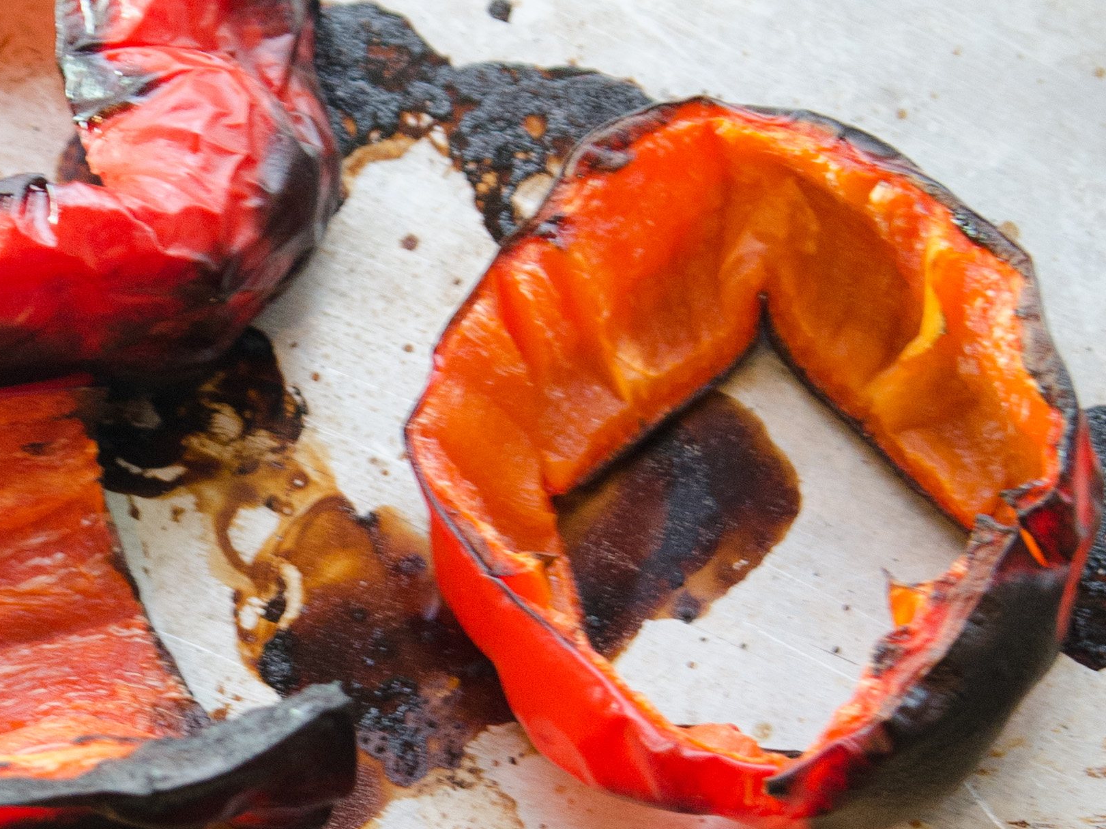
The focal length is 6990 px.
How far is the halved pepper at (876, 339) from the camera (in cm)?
74.1
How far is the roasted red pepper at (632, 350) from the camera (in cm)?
74.1
